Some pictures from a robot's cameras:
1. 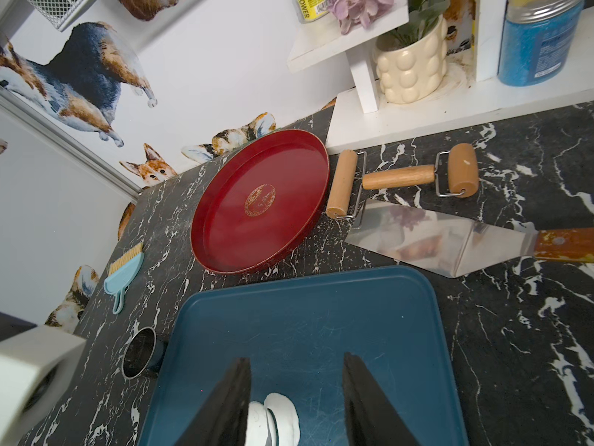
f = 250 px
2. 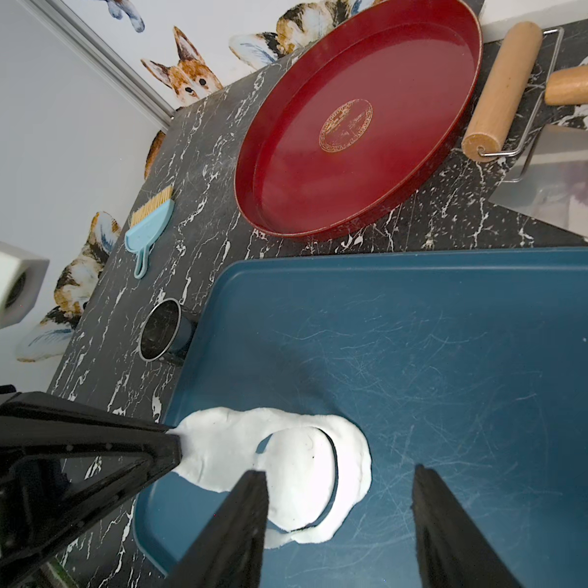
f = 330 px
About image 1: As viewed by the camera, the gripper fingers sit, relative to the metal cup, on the right.
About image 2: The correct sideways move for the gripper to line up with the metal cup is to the left.
